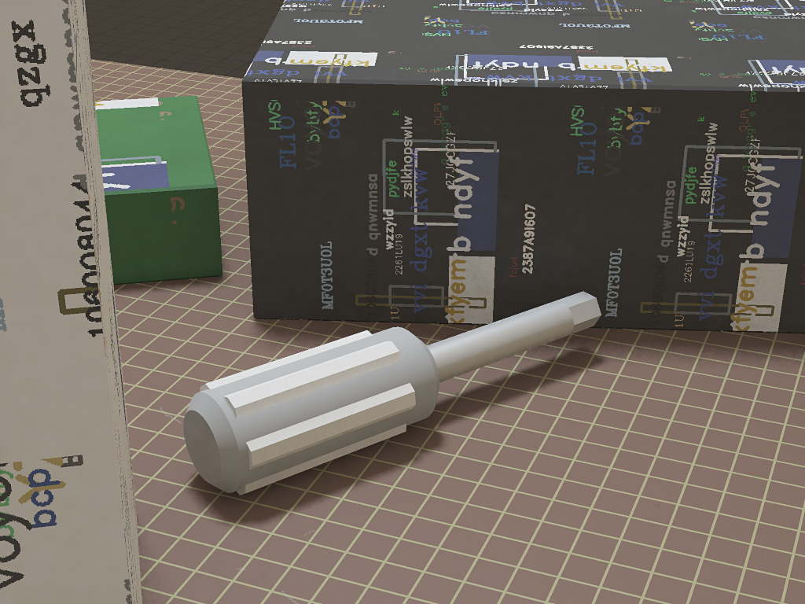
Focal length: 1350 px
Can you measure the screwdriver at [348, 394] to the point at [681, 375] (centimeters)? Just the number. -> 9.3
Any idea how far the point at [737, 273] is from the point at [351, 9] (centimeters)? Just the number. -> 13.6
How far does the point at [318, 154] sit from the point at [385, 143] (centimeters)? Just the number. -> 1.7
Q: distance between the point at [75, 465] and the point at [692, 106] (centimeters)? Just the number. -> 20.6
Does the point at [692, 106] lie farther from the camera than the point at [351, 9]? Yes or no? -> No.
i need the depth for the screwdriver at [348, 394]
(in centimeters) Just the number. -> 29.3
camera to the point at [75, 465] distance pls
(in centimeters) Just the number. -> 17.4
